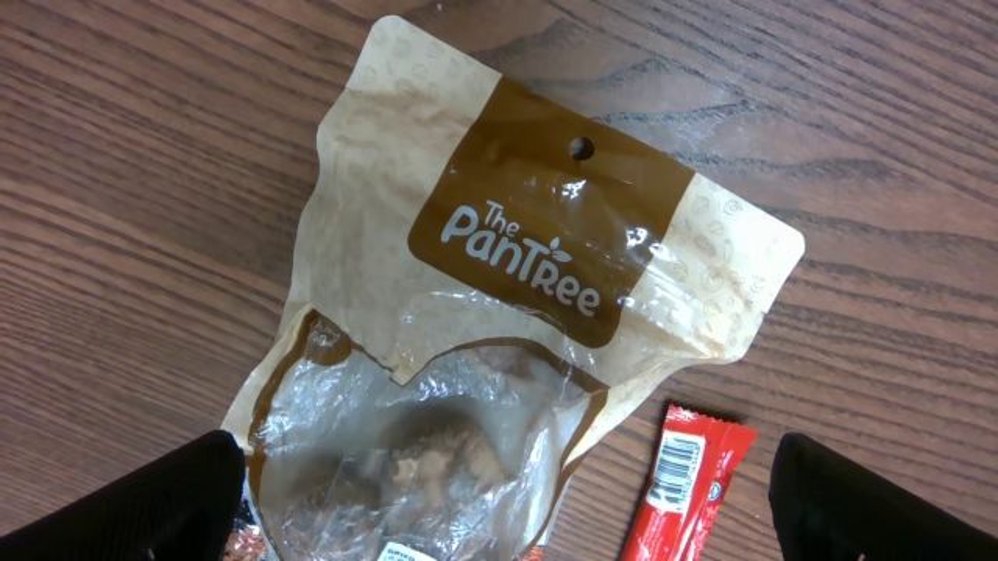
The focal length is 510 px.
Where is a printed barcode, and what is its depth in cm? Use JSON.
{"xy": [680, 451], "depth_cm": 18.9}
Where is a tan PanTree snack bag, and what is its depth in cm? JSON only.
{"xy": [532, 267], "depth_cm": 15.4}
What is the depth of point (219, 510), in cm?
7.9
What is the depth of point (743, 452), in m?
0.191
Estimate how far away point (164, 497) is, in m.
0.068
